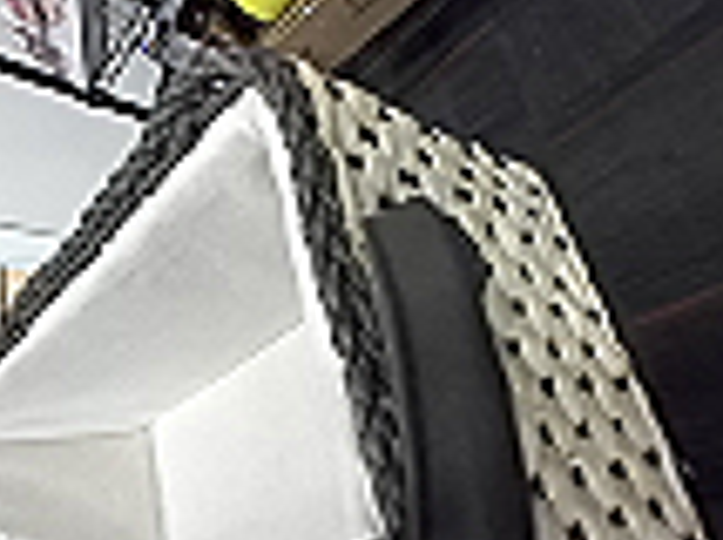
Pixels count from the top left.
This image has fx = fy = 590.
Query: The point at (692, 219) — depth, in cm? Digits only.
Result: 86.6
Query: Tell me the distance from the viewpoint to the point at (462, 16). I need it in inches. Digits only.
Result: 50.8
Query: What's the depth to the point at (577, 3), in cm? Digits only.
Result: 109.2
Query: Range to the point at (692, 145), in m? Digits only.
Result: 0.892
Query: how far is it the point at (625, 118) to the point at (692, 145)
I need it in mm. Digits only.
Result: 120
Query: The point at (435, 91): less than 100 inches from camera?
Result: Yep
